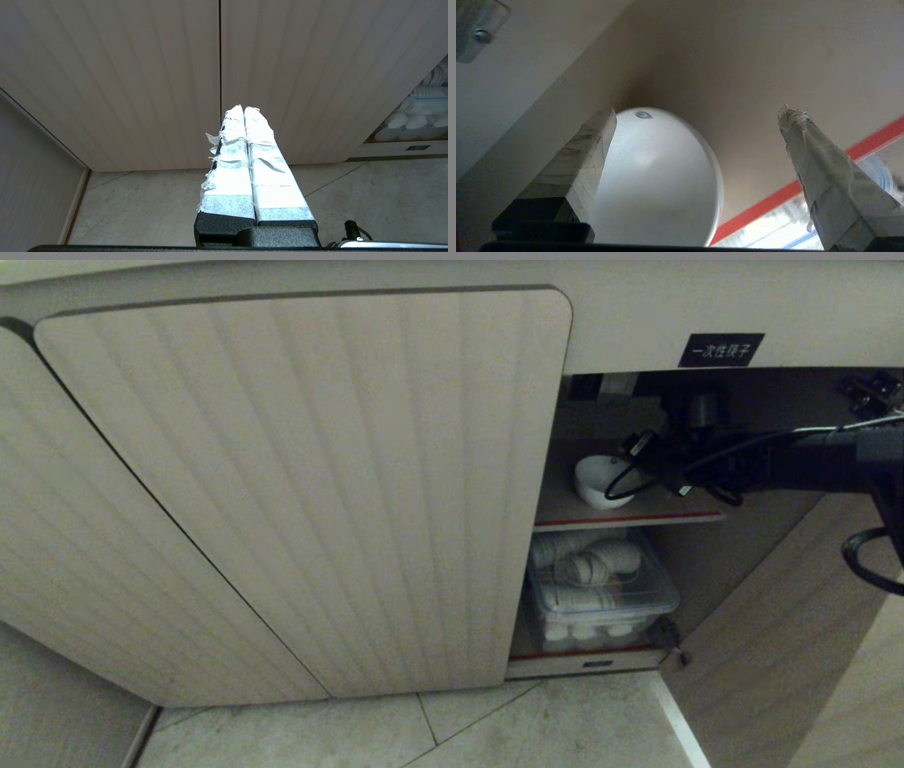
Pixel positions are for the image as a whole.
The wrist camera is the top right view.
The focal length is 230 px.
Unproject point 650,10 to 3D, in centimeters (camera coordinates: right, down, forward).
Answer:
(-3.5, -13.0, 25.1)

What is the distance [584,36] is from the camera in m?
0.264

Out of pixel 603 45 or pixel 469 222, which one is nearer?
pixel 603 45

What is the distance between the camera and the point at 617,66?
268 millimetres

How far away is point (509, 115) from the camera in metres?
0.301

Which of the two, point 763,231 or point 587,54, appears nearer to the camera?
point 587,54

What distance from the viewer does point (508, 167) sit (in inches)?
12.45

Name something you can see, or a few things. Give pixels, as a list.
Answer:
- dish (655, 175)

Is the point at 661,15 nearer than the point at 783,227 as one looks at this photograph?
Yes

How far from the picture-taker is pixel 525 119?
11.88 inches

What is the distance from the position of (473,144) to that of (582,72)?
189mm

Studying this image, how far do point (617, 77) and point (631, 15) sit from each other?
72 millimetres

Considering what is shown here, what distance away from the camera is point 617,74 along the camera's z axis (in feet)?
0.885

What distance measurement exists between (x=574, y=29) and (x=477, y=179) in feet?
0.877

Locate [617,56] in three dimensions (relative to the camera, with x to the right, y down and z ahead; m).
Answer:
(-0.077, -0.083, 0.267)

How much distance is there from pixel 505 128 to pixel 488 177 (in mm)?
81

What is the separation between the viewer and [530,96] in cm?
29.4

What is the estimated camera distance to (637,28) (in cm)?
25.7
